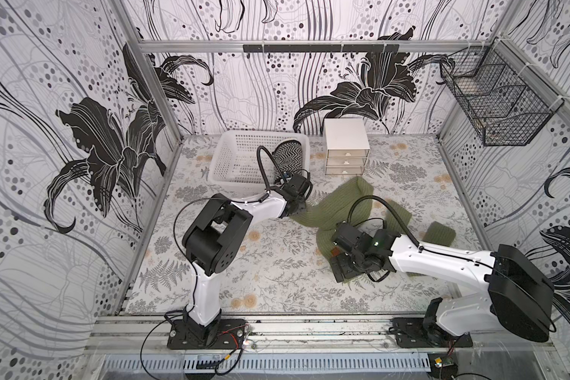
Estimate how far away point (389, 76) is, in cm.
106.3
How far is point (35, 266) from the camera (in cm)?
60.4
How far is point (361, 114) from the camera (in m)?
1.190
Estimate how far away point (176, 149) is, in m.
1.257
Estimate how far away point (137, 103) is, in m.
0.966
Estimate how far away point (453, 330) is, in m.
0.611
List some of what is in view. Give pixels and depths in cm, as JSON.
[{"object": "small black electronics box", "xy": [442, 365], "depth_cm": 72.8}, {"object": "white slotted cable duct", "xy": [282, 363], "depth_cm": 71.5}, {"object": "white small drawer box", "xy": [347, 142], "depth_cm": 102.0}]
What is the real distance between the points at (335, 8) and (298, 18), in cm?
11.9
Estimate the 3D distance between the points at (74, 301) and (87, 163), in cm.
35.3
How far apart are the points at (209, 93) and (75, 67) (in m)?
0.462
